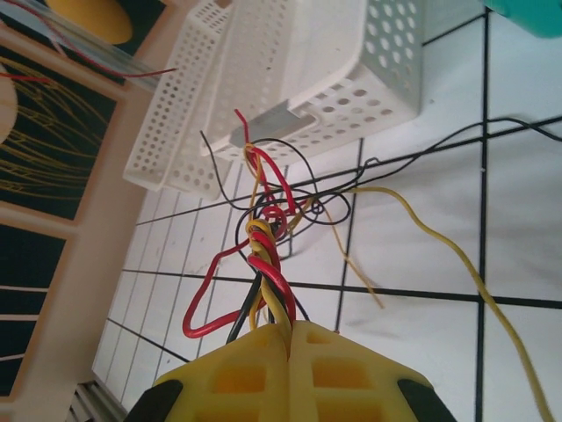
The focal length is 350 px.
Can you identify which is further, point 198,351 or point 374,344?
point 198,351

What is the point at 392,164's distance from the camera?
26.6cm

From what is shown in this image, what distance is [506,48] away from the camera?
0.732 ft

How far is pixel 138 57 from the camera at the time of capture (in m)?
0.837

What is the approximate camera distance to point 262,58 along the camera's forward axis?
426 millimetres

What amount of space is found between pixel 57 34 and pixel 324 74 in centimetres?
71.2

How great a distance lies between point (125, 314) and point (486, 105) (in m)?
0.638

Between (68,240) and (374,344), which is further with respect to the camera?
(68,240)

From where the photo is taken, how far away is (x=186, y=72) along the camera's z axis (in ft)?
2.154

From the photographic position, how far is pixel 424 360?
0.202m

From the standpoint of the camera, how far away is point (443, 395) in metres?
0.188

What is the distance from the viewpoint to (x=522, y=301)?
0.173 meters

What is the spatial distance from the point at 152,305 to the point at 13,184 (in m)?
0.420

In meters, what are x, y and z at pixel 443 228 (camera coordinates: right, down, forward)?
(0.103, 0.009, 0.218)

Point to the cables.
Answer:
(263, 251)

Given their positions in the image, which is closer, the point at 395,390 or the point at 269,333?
the point at 395,390

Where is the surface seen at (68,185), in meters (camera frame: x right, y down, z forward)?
(-0.464, -0.063, 0.754)
